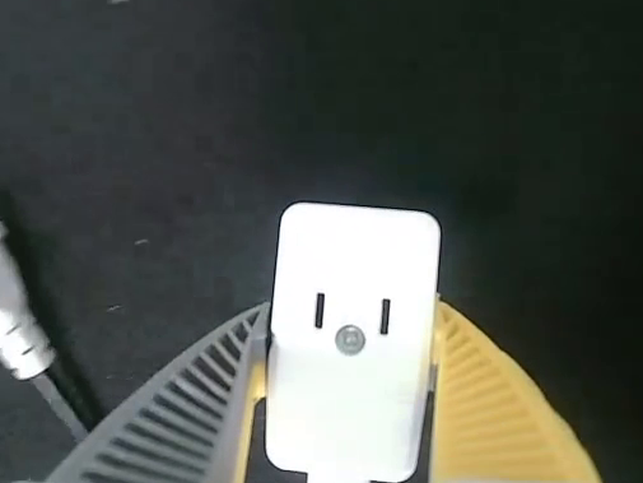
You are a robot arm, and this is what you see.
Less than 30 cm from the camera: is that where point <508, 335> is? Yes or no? yes
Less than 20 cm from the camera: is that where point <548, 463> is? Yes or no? yes
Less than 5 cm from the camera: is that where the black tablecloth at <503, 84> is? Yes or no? no
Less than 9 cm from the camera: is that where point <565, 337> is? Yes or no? no
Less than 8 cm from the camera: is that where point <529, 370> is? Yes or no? no
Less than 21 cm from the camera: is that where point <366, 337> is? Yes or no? yes
